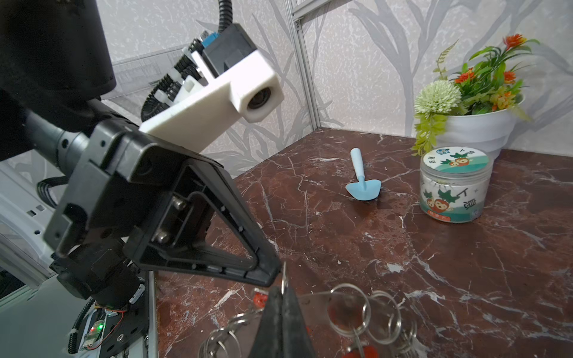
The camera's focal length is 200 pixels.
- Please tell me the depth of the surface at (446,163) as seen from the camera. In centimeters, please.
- 30.5 centimeters
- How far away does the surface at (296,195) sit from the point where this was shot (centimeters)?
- 51.5 centimeters
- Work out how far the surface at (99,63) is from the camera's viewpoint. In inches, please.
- 5.0 inches
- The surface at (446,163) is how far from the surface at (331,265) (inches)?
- 9.0 inches
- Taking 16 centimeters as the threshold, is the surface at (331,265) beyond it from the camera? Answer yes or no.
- Yes
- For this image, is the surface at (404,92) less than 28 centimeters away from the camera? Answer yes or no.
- No
